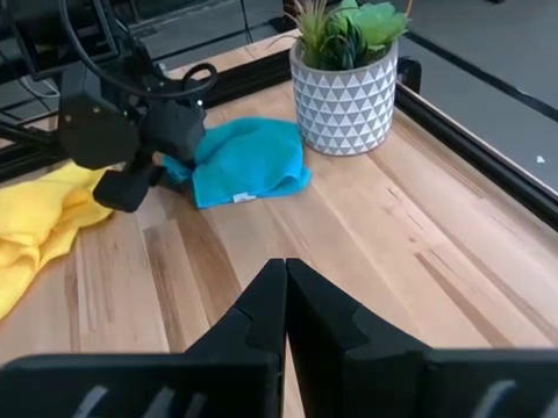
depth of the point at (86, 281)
I'd estimate 0.420 m.
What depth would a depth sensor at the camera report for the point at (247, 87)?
I'd estimate 0.657 m.
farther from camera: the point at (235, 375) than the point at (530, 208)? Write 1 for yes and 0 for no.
0
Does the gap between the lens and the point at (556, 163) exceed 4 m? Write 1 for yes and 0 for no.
0
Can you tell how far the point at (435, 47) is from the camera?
Looks like 2.444 m.
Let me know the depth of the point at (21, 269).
The camera is 0.427 m from the point at (21, 269).
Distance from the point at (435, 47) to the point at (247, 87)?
2.218 m or so.
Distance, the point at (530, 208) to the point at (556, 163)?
~1.513 m
